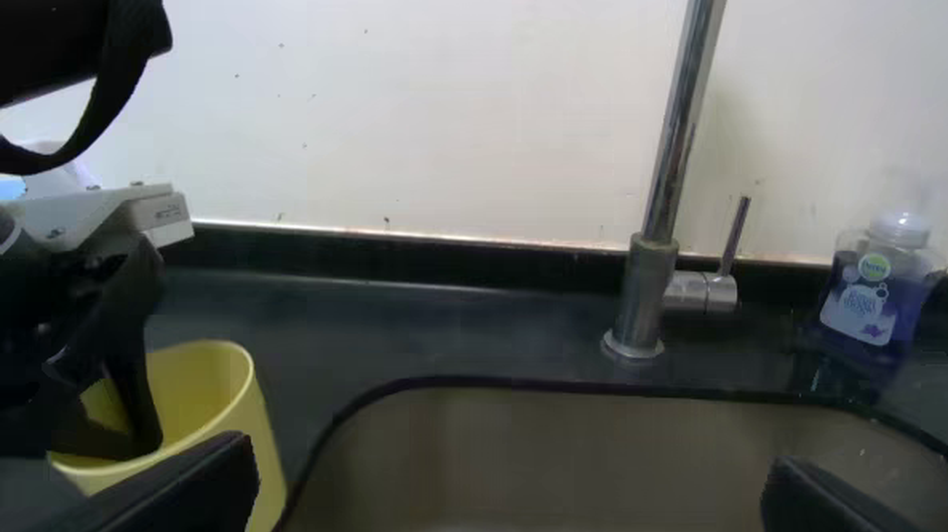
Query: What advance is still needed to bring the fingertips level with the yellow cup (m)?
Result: 0.124 m
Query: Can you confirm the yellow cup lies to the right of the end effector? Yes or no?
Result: no
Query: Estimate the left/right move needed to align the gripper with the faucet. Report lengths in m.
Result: right 0.108 m
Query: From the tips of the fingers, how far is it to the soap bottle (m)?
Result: 0.449 m
